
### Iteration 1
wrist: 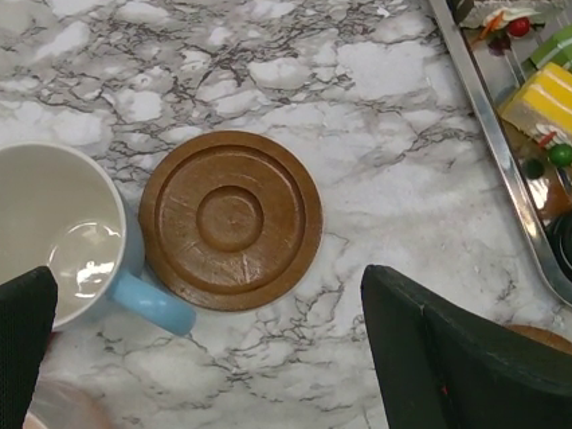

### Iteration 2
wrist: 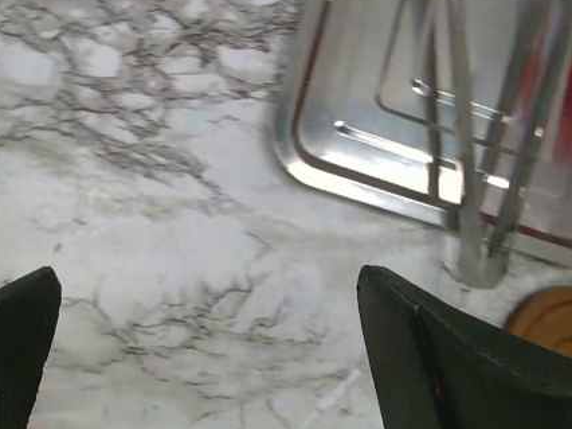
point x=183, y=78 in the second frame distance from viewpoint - 327 mm.
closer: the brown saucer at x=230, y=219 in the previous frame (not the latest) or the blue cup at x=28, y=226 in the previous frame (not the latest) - The blue cup.
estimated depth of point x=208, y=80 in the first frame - 340 mm.
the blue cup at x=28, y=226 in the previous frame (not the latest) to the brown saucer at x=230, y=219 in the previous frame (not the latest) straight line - 114 mm.
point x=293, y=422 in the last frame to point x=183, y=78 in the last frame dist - 226 mm.
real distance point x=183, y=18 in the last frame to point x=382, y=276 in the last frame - 257 mm.
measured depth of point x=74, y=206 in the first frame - 288 mm.
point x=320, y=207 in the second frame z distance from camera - 343 mm.
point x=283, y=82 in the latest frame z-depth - 338 mm.
